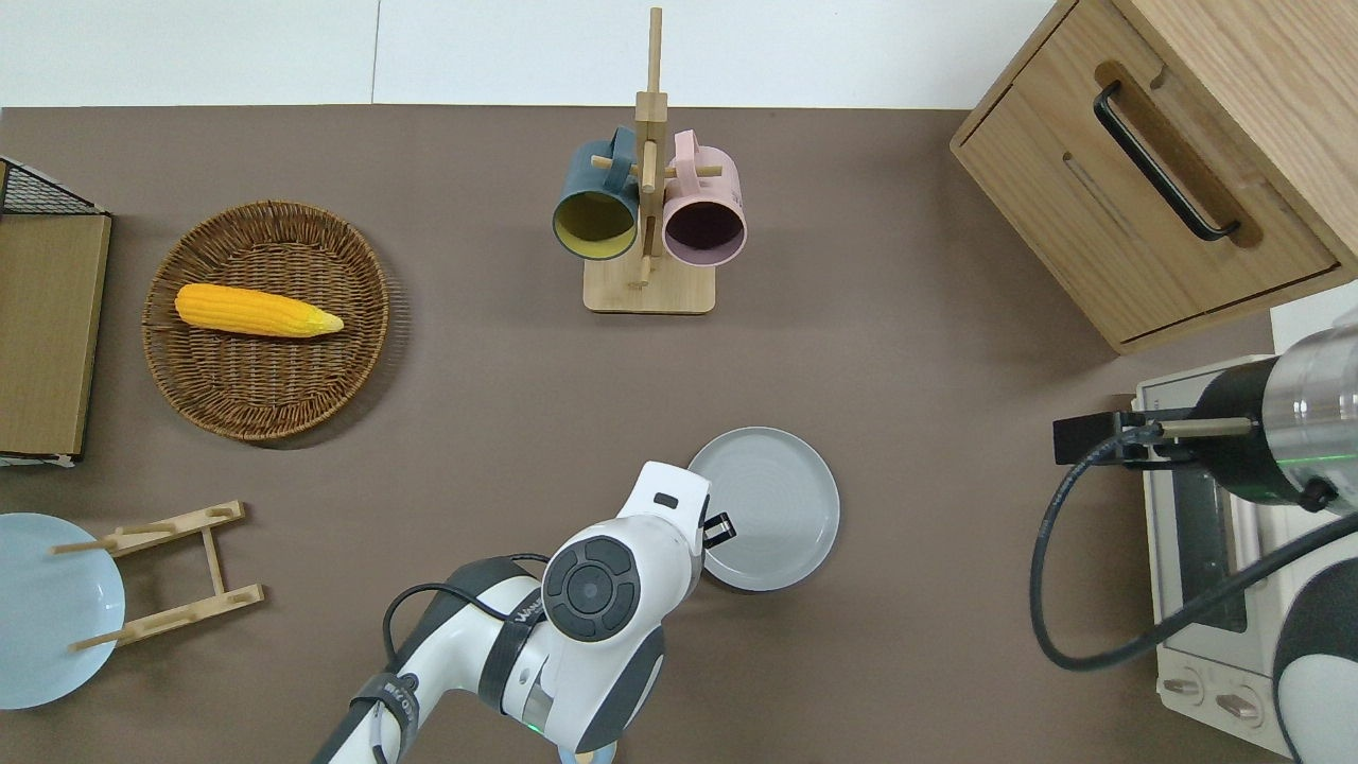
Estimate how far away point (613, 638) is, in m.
0.50
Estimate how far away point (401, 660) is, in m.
0.52
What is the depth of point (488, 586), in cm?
57.0
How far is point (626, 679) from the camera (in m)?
0.53
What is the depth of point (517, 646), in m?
0.54
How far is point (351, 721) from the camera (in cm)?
47.2
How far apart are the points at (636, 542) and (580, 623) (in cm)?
6.6
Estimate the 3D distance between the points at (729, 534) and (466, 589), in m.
0.28
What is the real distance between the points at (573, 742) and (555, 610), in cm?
10.8
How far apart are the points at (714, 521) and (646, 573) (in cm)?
25.7
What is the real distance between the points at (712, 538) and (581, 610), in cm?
25.6
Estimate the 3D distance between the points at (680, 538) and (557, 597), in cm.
14.2
